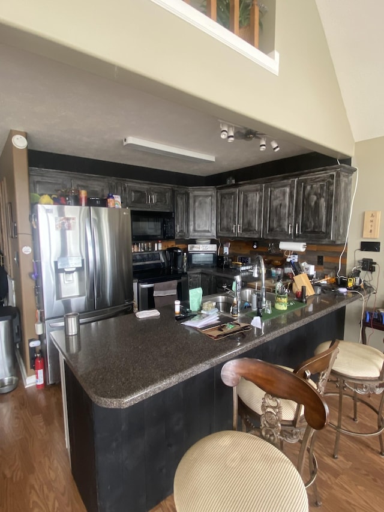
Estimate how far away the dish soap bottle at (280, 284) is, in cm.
231.4
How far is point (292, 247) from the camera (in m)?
3.25
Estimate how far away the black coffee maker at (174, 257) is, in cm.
430.5
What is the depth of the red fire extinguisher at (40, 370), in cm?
266.2
